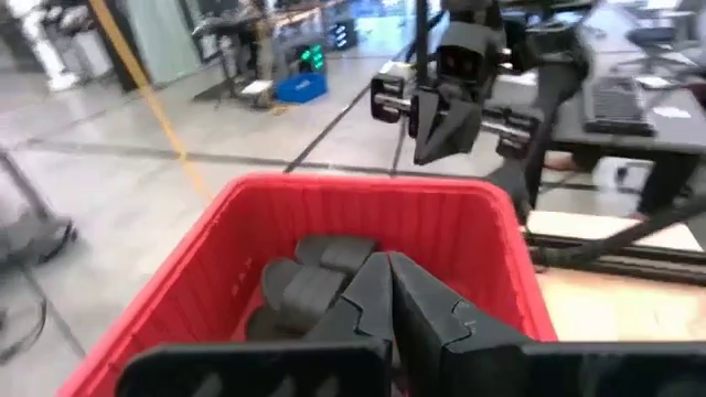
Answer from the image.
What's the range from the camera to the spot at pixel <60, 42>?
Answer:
Roughly 522 centimetres from the viewpoint.
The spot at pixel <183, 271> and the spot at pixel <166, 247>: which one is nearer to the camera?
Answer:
Looks like the spot at pixel <183, 271>.
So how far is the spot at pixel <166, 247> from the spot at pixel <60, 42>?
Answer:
About 511 centimetres apart.
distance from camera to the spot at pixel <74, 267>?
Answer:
Its depth is about 215 centimetres.
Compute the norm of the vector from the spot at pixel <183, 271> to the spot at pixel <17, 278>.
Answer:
249 centimetres
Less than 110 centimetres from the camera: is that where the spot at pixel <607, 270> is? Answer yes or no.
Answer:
Yes
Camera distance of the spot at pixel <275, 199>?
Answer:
The camera is 59 centimetres from the spot at pixel <275, 199>.
